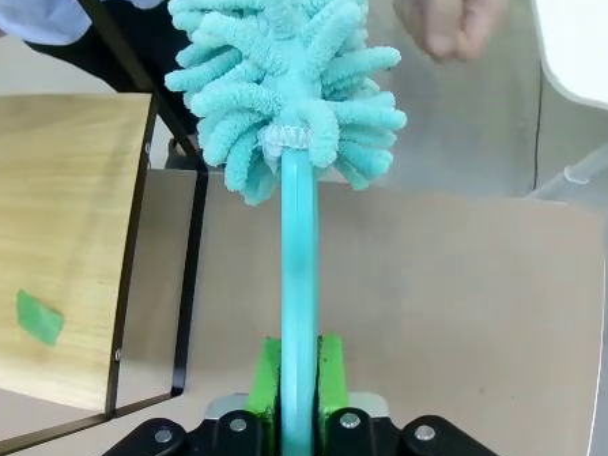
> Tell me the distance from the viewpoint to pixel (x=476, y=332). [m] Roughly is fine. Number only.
0.40
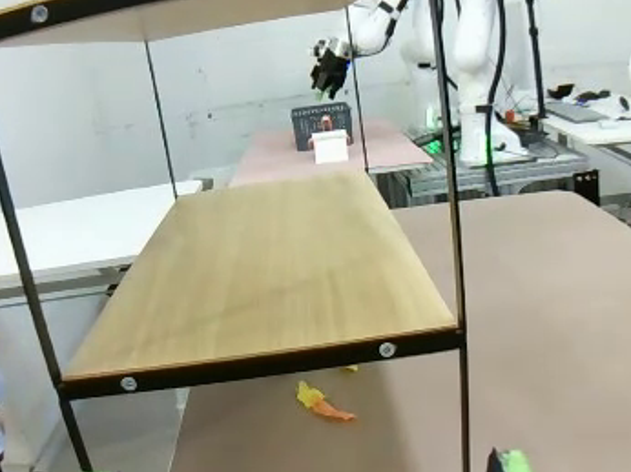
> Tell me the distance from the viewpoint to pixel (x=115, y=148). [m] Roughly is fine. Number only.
3.40
